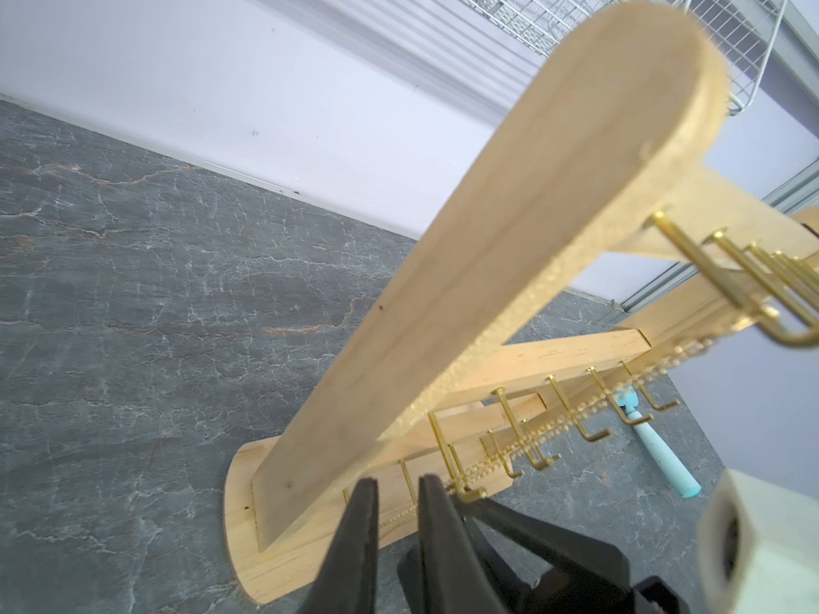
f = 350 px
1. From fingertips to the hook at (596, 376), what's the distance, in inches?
roughly 6.1 in
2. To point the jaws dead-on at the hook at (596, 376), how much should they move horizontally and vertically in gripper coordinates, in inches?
right 4.6 in and down 1.5 in
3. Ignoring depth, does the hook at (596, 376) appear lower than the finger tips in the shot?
no
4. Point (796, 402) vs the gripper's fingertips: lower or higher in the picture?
higher
